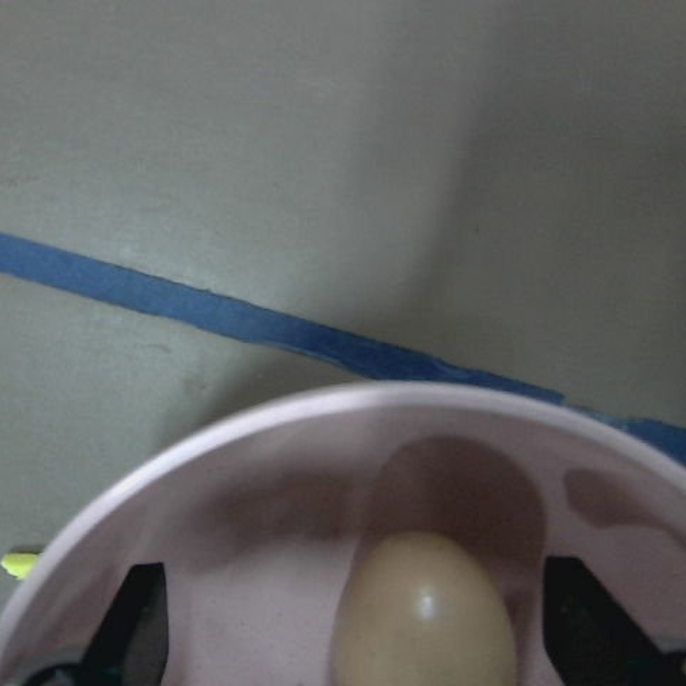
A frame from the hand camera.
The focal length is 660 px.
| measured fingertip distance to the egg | 1.9 centimetres. |
